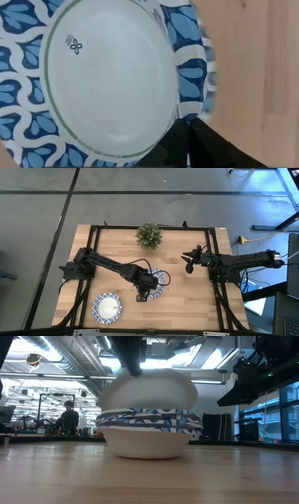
Which object, the point at (182, 150) or the point at (277, 147), has more distance to the camera? point at (277, 147)
What's the distance from my viewpoint to the point at (298, 139) (cm)? Number only. 24.4
How far are the point at (298, 139) and the point at (249, 41) from each other (cm)? Number only. 14.3
Estimate the real-world distance between the point at (281, 96) and the point at (277, 147). Answer in cm. Number only. 6.5
distance from camera to the point at (251, 122) (cm)? Number only. 24.3
I'd like the distance from the camera to the point at (249, 41). Answer in cm. Number only. 24.1
What is the distance between the camera and the point at (285, 33) (cm)? Number only. 24.1
Tell me the distance from the camera to the point at (281, 96). Answer in cm. Number only. 24.3
